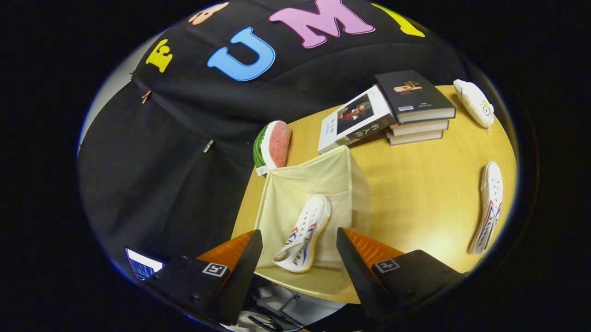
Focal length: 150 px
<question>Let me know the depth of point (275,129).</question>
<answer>Roughly 0.61 meters.</answer>
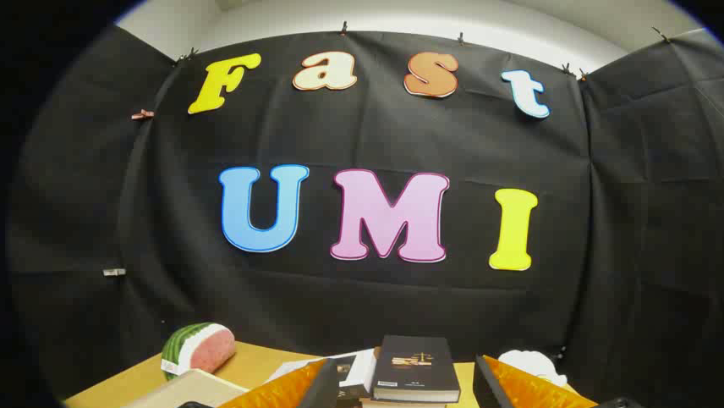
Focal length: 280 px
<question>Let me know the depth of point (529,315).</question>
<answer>Roughly 0.80 meters.</answer>
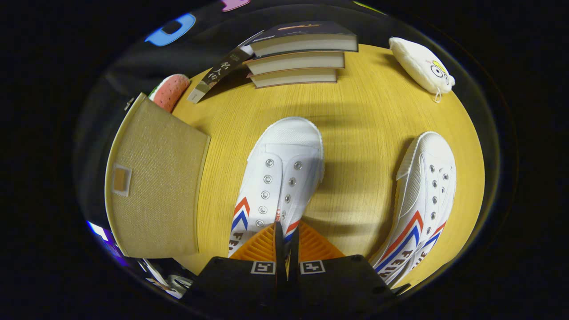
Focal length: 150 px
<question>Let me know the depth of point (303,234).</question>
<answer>Roughly 0.12 meters.</answer>
